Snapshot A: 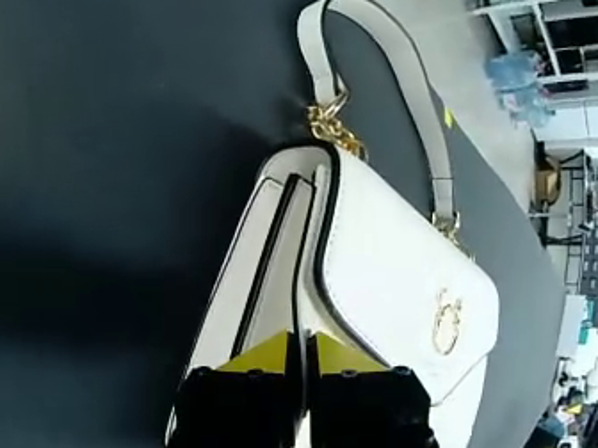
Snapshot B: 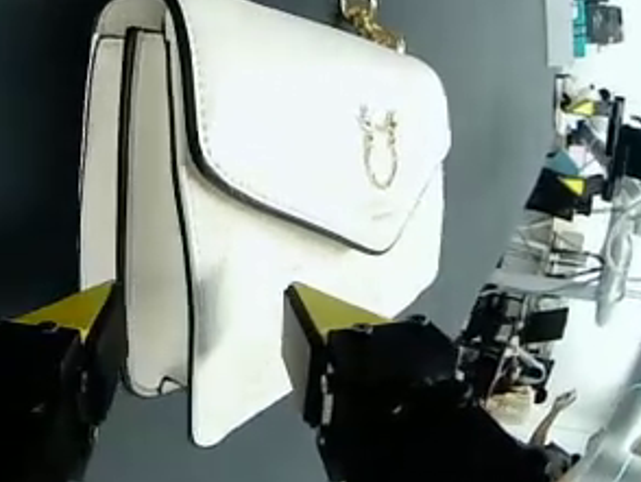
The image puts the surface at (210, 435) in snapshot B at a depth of 5.0in.
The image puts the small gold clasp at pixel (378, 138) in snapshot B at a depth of 6.7in.
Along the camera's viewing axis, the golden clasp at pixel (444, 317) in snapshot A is 6.9in out.
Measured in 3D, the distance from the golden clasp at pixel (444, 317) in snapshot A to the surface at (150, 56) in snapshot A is 6.9in.
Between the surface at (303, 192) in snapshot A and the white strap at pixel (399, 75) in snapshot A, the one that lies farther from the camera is the white strap at pixel (399, 75) in snapshot A.
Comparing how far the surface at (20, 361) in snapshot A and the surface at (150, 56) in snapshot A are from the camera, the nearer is the surface at (20, 361) in snapshot A.
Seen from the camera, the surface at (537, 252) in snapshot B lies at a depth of 185.5in.
